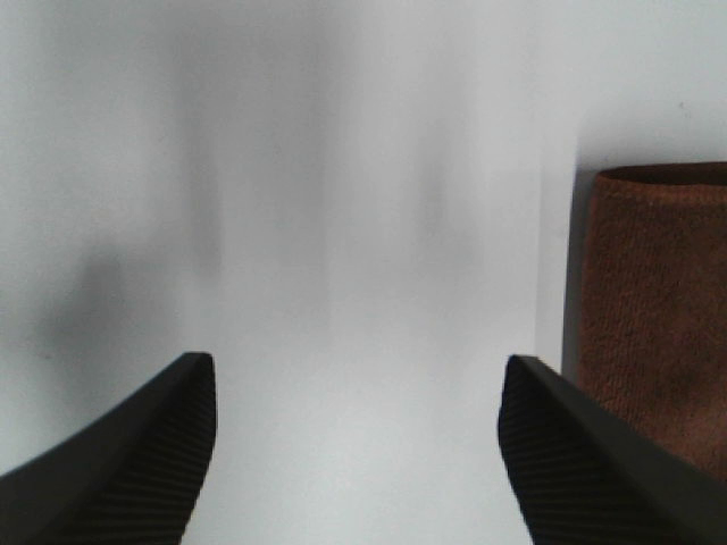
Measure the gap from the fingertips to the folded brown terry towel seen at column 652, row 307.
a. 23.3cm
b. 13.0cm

b. 13.0cm

